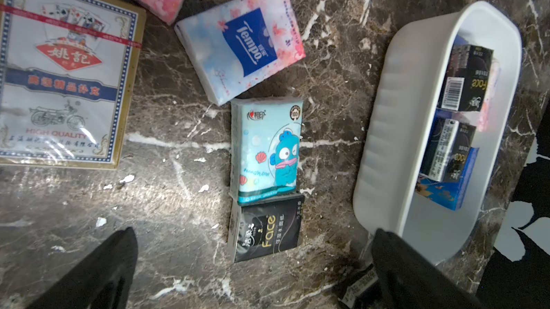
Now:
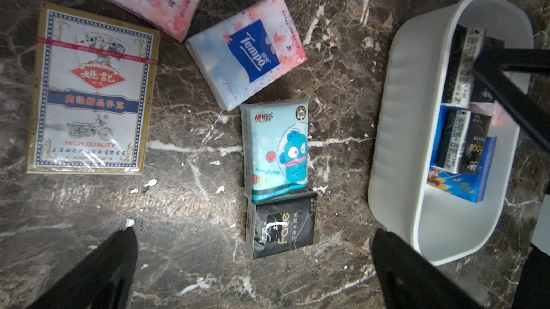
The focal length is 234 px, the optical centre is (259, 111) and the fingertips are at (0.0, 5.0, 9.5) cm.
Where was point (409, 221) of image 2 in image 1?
[394, 225]
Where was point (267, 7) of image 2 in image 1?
out of view
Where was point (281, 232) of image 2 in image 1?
[265, 235]
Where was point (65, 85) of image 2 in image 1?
[28, 63]
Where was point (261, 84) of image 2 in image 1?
[256, 79]
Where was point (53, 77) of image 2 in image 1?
[13, 52]
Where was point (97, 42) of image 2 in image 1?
[70, 16]
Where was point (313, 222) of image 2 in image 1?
[298, 225]
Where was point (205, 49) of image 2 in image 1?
[197, 35]
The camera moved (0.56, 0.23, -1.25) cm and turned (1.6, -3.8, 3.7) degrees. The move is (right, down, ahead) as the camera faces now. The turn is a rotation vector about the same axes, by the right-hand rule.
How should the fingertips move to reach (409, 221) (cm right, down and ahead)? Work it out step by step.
In image 1: (394, 225)
Lens distortion: small
Without the rotation = (394, 225) rotated by (-1.6, 3.8, -3.7) degrees = (426, 228)
Disparity in x = 426 − 409 = 17 px
Pixels from centre = 426 − 259 = 167 px
Depth = (focal length × move right − pixels from centre × move ahead) ÷ disparity = (234 × 0.56 − 167 × (-1.25)) ÷ 17 = (131.04 − (-208.75)) ÷ 17 = 339.79 ÷ 17 = 20.0 cm
Right of the camera ≈ 12.9 cm
Down from the camera ≈ 8.9 cm
Offset = (right, down, depth) − fingertips = (12.9, 8.9, 20.0) − (0.0, 5.0, 9.5) = (12.9, 3.9, 10.5) cm
Between the fingers? no
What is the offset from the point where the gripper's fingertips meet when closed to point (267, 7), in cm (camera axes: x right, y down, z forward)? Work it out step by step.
In image 1: out of view, so can't triangulate
Estimated depth ≈ 16.2 cm
Right of the camera ≈ 0.5 cm
Down from the camera ≈ -6.7 cm
Offset = (right, down, depth) − fingertips = (0.5, -6.7, 16.2) − (0.0, 5.0, 9.5) = (0.5, -11.7, 6.7) cm
Between the fingers? no
